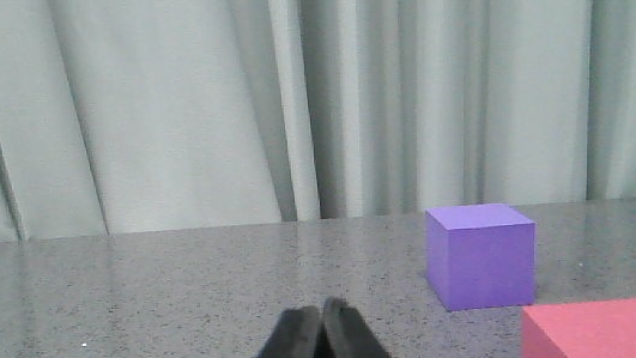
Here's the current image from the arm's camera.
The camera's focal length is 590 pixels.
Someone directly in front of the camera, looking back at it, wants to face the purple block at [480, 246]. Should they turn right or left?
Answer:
Left.
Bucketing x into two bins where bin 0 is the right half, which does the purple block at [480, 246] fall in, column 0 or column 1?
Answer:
Column 0.
